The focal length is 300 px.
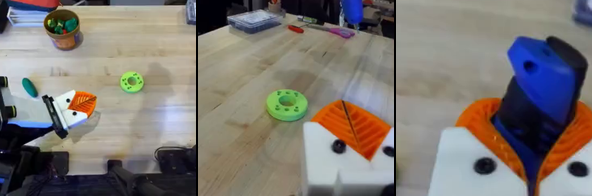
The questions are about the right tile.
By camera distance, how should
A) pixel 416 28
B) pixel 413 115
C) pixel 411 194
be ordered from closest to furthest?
1. pixel 411 194
2. pixel 413 115
3. pixel 416 28

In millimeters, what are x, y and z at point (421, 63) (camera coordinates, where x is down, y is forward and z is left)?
(-61, 536, 126)

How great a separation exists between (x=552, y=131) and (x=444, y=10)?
0.482 metres

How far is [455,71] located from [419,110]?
0.302 ft

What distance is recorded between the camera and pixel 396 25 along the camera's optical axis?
0.571 metres

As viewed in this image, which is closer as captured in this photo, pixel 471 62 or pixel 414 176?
pixel 414 176

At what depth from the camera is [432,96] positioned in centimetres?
51.0

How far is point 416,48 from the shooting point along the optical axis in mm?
549

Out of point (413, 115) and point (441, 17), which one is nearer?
point (413, 115)

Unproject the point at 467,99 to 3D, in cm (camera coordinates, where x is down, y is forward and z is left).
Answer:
(0.3, 50.7, 4.4)

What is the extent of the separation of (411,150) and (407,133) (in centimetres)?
2.9

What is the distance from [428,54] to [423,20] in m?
0.078

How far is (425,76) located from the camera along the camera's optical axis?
0.525 metres

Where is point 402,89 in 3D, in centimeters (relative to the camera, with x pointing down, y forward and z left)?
(-1.5, 51.5, 15.1)

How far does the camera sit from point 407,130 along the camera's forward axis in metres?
0.483

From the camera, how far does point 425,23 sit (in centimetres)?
57.4

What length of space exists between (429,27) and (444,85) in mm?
128

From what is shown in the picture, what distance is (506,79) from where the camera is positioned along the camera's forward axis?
525mm

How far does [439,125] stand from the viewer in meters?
0.487

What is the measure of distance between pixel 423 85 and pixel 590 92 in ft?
0.953

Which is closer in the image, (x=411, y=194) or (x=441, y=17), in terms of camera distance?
(x=411, y=194)

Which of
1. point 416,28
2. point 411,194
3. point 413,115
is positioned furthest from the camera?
point 416,28

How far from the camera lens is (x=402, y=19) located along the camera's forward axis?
0.578m
